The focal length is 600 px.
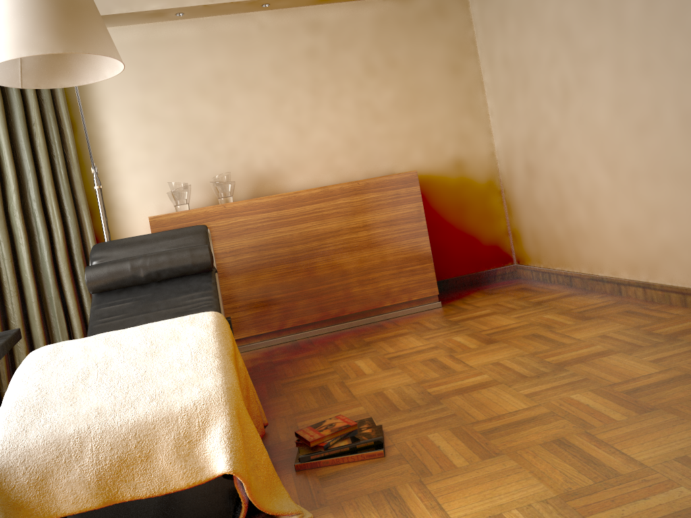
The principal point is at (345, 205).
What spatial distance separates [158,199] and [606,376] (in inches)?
113

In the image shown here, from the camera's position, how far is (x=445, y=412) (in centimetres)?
208

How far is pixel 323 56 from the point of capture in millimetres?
4166

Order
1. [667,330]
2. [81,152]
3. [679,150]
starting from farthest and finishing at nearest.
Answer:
[81,152] > [679,150] > [667,330]

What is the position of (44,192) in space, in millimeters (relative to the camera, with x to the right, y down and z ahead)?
(-1727, -74, 3424)

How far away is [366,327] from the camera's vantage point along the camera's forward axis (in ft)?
12.0

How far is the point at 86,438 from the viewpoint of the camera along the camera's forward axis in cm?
144

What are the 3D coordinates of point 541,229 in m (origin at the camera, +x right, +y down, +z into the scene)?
(1.31, 0.16, 4.00)

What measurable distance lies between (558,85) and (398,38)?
1.26 m

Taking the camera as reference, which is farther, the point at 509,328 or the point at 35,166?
the point at 35,166

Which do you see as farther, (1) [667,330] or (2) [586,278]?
(2) [586,278]

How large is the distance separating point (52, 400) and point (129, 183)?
250cm

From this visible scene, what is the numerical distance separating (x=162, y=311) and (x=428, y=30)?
9.23 feet

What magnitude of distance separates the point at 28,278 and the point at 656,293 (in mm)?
3330

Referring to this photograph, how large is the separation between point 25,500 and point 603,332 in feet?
7.56

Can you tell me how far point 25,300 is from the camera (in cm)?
329

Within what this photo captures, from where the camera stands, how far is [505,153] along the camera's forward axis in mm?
4294

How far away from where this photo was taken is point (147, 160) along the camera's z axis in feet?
12.8

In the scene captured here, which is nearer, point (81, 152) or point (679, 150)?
point (679, 150)

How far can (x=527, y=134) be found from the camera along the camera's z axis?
3.96 metres

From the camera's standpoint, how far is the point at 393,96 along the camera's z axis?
4.27 m

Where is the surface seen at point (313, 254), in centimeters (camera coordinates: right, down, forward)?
(-20, 30, 367)

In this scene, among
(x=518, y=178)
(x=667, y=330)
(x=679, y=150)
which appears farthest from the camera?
(x=518, y=178)
